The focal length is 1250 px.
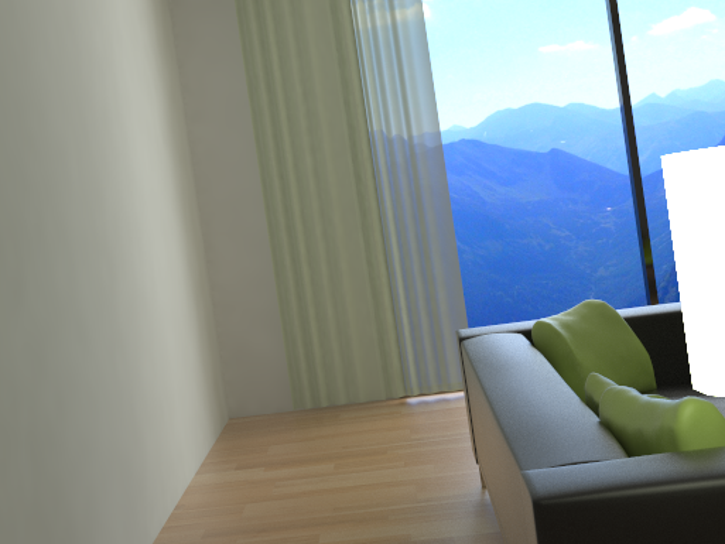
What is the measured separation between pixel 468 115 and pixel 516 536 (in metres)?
10.3

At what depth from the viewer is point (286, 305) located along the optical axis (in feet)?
23.0

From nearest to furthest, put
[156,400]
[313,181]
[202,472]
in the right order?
1. [156,400]
2. [202,472]
3. [313,181]

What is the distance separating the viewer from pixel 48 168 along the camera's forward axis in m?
3.96

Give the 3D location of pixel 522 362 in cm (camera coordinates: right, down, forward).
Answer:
(49, 28, 401)

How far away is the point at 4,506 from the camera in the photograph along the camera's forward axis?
3.13 m

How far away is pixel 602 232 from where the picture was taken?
13.2 metres

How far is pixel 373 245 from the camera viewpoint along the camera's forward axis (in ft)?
22.8

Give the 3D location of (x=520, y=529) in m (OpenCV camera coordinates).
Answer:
(0.36, 0.59, 2.98)

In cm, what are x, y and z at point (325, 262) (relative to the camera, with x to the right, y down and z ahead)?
(-21, -6, 697)

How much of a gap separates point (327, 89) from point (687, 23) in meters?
7.10

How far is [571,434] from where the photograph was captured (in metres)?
2.94

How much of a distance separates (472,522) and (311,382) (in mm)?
2571

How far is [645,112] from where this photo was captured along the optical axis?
13.1 meters

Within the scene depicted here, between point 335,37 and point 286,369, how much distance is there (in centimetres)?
189

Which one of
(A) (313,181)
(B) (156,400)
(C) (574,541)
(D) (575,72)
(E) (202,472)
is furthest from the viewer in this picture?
(D) (575,72)

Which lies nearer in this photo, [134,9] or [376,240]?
[134,9]

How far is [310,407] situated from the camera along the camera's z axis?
7.02 m

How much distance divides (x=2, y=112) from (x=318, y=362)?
3.69m

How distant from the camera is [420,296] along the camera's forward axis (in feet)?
22.9

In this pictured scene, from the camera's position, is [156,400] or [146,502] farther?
[156,400]

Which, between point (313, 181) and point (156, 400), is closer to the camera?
point (156, 400)

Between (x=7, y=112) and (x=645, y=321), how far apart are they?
2457 millimetres
